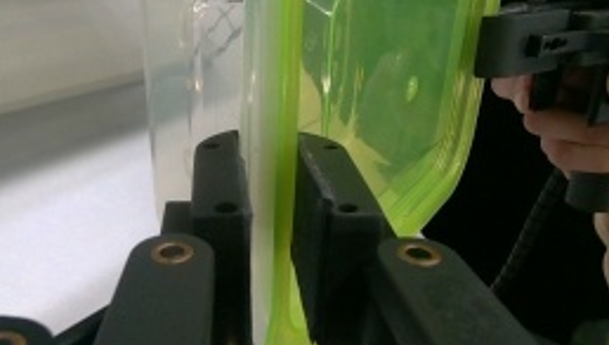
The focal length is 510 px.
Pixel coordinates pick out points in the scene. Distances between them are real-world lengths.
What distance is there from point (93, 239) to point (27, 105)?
91mm

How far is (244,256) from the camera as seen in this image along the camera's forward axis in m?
0.083

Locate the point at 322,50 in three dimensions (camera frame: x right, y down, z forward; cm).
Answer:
(0.5, -4.0, 17.4)

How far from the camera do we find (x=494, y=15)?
217mm

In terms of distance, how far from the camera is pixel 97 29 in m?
0.352

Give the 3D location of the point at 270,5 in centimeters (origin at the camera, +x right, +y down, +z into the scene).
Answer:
(-0.7, -3.1, 9.6)

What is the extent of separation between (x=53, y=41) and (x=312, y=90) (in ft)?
0.740

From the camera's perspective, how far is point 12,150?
268mm

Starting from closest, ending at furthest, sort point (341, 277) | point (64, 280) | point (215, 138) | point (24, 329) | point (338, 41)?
point (24, 329) < point (341, 277) < point (215, 138) < point (338, 41) < point (64, 280)

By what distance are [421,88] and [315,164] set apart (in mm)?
120

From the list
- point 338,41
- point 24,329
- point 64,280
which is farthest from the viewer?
point 64,280

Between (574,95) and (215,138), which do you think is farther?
(574,95)

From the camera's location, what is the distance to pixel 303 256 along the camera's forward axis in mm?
98

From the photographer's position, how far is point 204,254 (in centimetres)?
7.4

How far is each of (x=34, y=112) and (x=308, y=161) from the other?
25.1cm

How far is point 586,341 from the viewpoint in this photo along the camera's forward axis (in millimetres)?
65

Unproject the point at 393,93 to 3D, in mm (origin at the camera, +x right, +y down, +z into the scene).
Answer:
(32, -30, 201)

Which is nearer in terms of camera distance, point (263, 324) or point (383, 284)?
point (383, 284)

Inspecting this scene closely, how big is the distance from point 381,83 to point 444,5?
40 millimetres

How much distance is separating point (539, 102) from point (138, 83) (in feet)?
0.838

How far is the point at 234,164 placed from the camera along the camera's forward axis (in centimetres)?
10.1

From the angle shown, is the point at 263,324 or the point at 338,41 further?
the point at 338,41

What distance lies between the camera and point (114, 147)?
1.054 ft
